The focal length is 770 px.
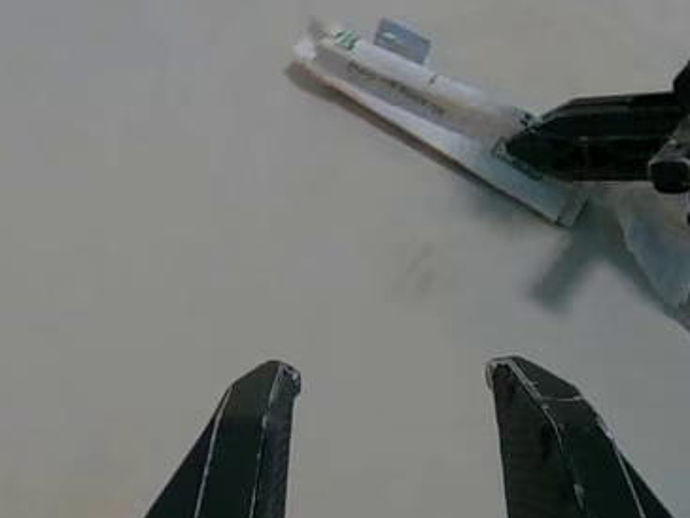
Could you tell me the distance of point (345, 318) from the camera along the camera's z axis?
276 mm

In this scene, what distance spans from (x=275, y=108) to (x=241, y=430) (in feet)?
0.900

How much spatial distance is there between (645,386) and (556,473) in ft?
0.678

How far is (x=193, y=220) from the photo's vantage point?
0.298m

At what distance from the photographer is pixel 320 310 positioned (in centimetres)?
27.7

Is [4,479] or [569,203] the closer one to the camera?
[4,479]

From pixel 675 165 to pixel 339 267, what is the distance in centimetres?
12.1

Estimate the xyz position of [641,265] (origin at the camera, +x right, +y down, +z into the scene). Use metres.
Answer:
(0.115, 0.003, 0.302)

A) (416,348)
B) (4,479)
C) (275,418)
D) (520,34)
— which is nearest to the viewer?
(275,418)

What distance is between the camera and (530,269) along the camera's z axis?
299 millimetres

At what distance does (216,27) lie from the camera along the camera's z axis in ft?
1.257

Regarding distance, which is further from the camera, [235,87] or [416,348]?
[235,87]

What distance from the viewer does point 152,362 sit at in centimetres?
25.6

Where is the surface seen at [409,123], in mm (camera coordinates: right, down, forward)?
(28, -60, 343)

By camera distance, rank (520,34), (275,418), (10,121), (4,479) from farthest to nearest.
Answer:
(520,34), (10,121), (4,479), (275,418)

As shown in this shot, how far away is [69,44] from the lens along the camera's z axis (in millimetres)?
362

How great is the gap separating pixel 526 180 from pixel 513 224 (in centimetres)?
2.2

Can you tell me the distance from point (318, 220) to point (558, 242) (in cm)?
9.6

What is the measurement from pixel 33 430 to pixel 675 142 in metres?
0.217

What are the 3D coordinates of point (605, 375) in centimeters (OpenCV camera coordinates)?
(9.1, 4.1, 27.2)

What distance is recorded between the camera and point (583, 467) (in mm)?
80

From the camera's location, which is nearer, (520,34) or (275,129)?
(275,129)

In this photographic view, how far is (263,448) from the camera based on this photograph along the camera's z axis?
0.083 m
